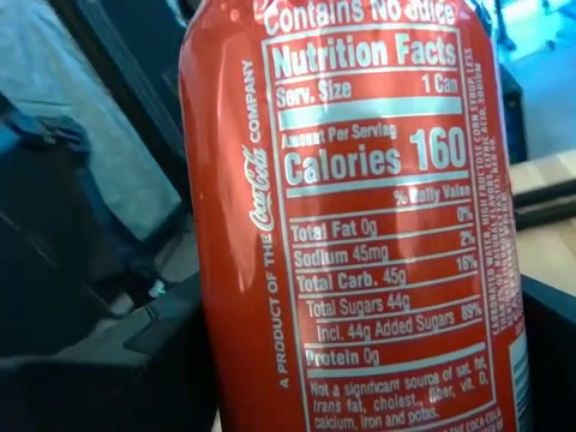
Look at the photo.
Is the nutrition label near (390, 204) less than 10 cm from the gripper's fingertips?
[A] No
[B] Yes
[B]
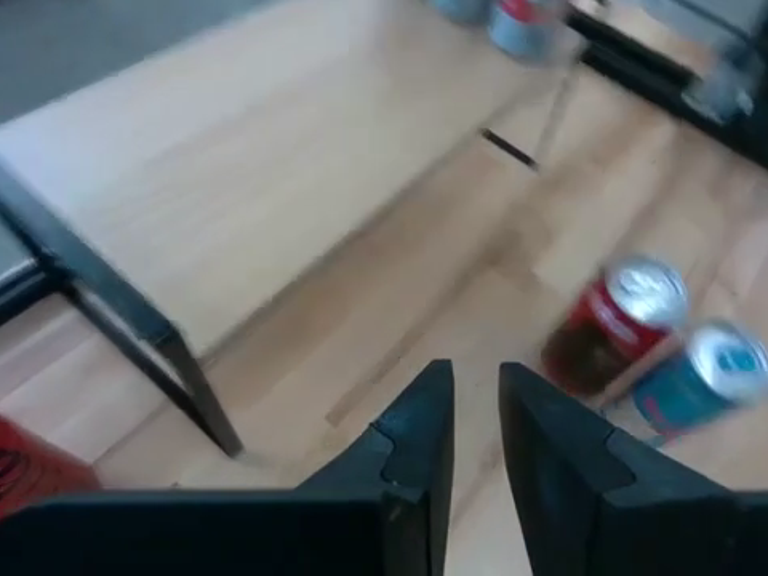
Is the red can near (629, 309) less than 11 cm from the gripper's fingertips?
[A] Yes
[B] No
[B]
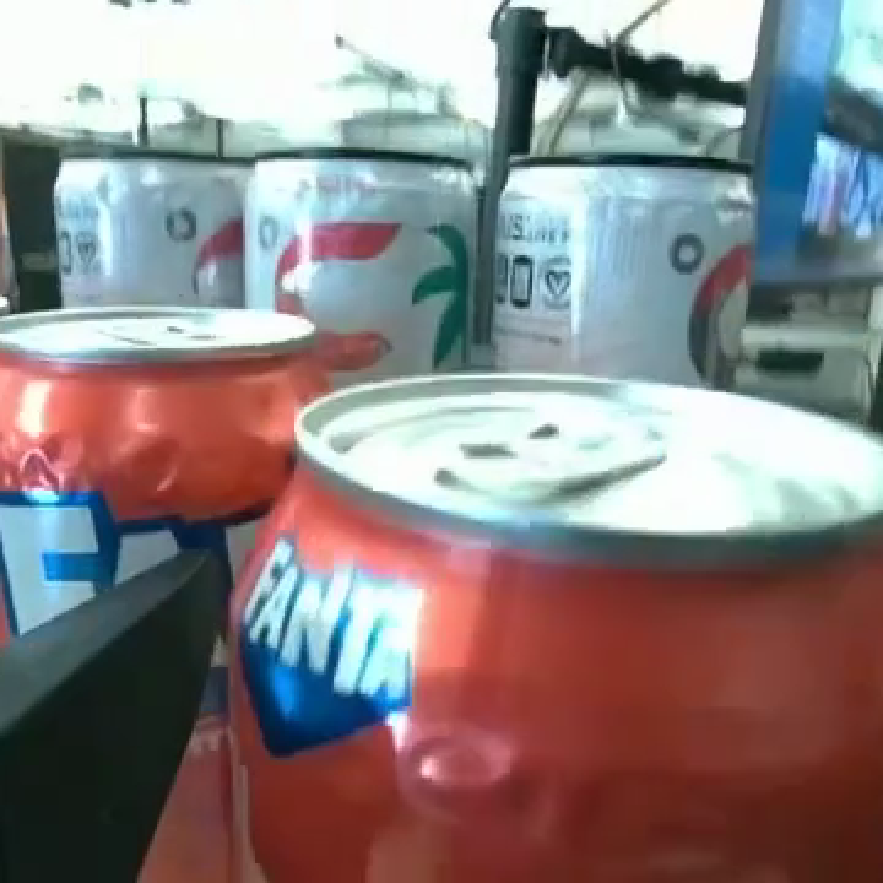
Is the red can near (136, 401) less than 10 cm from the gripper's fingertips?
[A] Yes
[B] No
[A]
